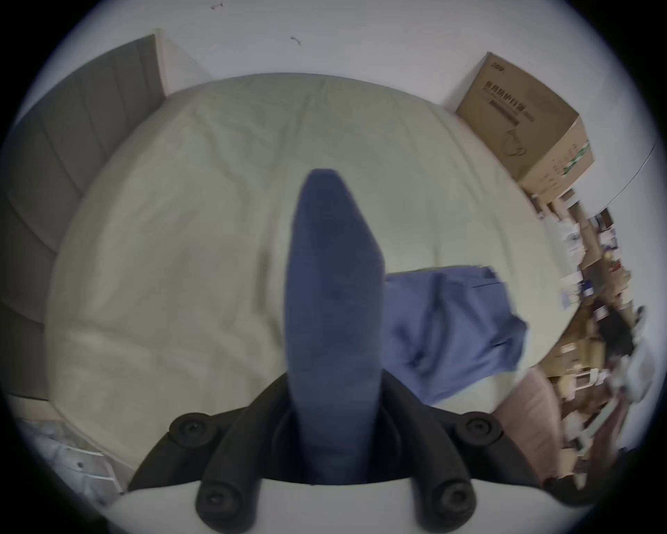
Q1. Do you think the surface at <434, 119> or the surface at <443, 312> is closer to the camera?
A1. the surface at <443, 312>

Q2. What depth would a depth sensor at the camera report for the surface at <400, 269>?
A2. 24.6 cm

Q3. depth of the surface at <466, 208>
A3. 34.5 cm

Q4. Compute the depth of the surface at <461, 247> in camera coordinates.
A4. 29.3 cm

Q5. Could you check which is nearer to the camera, the surface at <223, 125> or the surface at <212, 188>?
A5. the surface at <212, 188>

